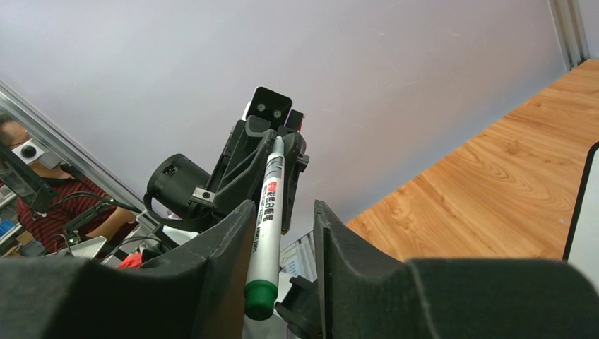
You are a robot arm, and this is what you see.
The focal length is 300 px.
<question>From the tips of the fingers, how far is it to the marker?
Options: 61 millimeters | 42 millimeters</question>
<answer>61 millimeters</answer>
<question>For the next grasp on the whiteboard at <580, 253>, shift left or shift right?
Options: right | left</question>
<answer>right</answer>
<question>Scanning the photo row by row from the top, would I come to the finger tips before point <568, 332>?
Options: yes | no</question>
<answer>yes</answer>
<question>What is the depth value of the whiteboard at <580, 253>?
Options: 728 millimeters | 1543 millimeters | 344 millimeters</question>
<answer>344 millimeters</answer>
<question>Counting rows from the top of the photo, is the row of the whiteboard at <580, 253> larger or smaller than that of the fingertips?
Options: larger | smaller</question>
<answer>larger</answer>
